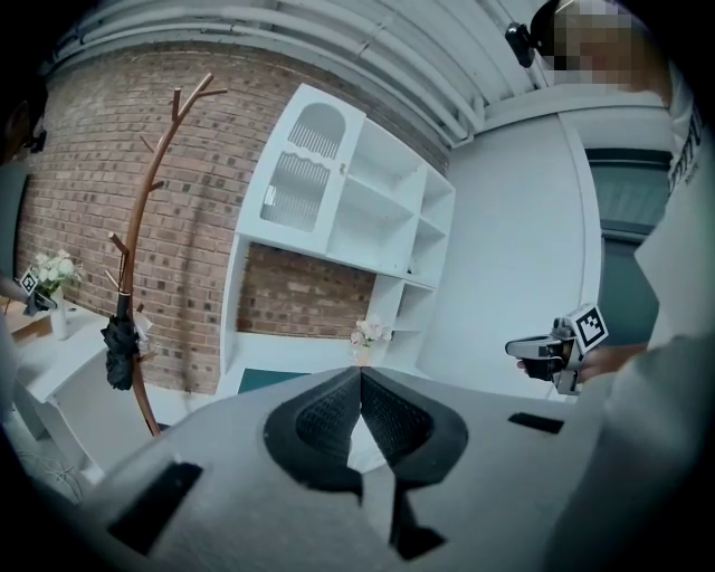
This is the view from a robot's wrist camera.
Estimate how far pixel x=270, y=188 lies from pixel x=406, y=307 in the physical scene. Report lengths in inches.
about 38.5 inches

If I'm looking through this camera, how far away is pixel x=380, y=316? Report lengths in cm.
about 88.5 centimeters

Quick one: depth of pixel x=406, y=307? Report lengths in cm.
about 108.6 centimeters

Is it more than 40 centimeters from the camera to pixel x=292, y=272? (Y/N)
Y

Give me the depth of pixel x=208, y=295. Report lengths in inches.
about 25.6 inches

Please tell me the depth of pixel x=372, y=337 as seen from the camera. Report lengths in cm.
about 72.7 centimeters

